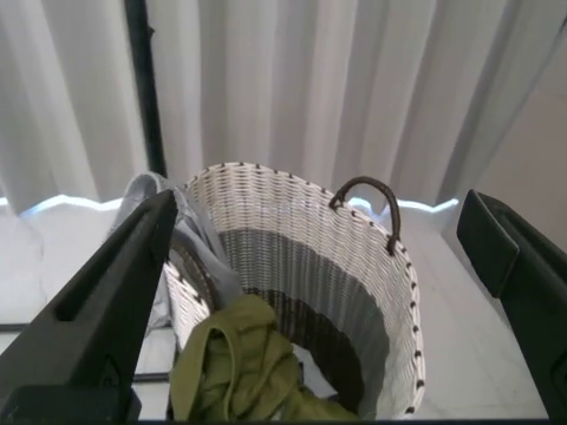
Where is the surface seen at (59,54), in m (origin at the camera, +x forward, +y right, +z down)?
(1.013, -0.593, -0.418)

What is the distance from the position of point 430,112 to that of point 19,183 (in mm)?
1311

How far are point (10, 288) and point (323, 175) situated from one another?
3.136 feet

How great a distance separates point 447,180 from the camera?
1.370m

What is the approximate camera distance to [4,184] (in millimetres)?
1183

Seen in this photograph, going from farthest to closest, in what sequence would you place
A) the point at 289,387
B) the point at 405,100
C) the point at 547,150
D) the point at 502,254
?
the point at 405,100, the point at 547,150, the point at 289,387, the point at 502,254

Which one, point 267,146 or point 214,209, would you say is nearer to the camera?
point 214,209

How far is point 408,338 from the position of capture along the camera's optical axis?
459 mm

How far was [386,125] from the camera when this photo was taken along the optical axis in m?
1.181

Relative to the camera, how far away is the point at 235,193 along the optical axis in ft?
2.499

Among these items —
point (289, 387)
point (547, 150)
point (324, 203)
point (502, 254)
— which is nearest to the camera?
point (502, 254)

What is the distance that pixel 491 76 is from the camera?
114.3cm

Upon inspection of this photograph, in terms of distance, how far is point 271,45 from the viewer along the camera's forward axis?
1045 millimetres

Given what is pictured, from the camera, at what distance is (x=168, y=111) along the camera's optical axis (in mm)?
1126

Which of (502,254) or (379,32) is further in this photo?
(379,32)

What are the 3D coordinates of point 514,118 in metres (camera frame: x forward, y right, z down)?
(1.092, 0.675, -0.274)

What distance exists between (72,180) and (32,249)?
27.0 centimetres

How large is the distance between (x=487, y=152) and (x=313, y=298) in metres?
0.878

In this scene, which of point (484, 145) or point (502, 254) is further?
point (484, 145)

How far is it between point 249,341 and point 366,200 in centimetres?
108.2

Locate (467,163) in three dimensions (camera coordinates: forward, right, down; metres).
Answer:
(1.331, 0.650, -0.173)

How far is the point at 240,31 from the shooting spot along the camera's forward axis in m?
1.021

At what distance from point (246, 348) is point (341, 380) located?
1.578 feet
